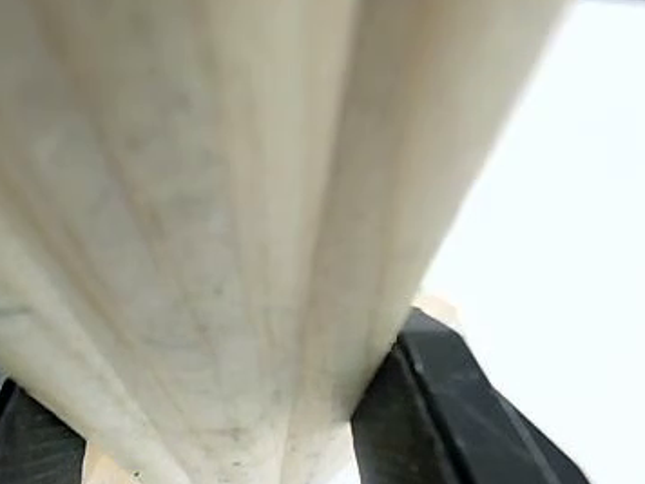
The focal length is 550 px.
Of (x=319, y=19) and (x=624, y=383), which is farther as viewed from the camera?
(x=624, y=383)

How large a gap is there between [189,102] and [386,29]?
0.048 ft

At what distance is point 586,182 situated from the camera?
357 millimetres

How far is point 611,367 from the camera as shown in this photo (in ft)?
0.91

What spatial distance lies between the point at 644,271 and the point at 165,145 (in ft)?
1.03

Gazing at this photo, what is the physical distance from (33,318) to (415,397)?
4.3 cm

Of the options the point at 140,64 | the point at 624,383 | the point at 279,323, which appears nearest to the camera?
the point at 140,64

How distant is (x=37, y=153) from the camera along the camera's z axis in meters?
0.04

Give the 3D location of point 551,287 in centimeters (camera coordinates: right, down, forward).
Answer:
(11.9, 2.5, 31.7)

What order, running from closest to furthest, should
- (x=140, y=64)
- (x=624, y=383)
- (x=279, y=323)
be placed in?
(x=140, y=64) < (x=279, y=323) < (x=624, y=383)

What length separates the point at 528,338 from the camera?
0.30 meters

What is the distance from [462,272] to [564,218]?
63mm

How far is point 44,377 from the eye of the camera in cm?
5.7

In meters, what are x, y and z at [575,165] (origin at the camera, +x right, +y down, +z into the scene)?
(0.149, -0.045, 0.369)

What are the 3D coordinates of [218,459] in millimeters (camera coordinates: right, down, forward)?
(-16, 34, 84)

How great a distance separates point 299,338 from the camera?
2.41 inches

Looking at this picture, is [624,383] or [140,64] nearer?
[140,64]

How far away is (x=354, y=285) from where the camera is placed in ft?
0.19

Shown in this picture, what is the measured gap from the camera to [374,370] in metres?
0.07

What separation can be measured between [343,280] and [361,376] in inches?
0.92

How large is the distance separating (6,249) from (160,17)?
25 mm

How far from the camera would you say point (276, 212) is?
0.05 meters
